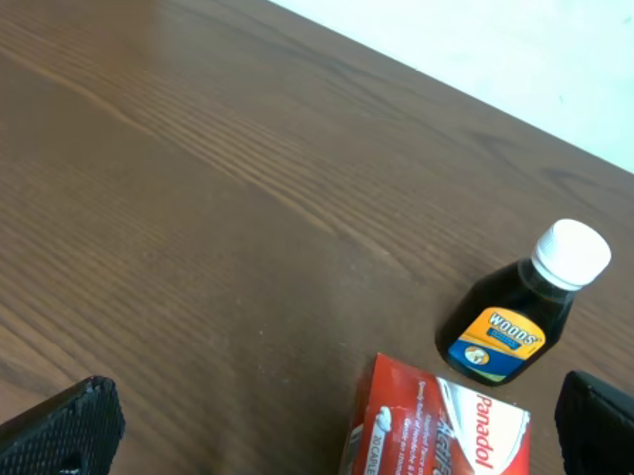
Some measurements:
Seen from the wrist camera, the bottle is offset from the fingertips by 3.7 inches to the right.
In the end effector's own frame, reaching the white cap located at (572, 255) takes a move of 4.5 inches to the right, 1.2 inches down and 4.6 inches forward.
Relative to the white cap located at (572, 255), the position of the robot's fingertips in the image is lower.
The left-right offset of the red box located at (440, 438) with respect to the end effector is 2.1 inches to the right.
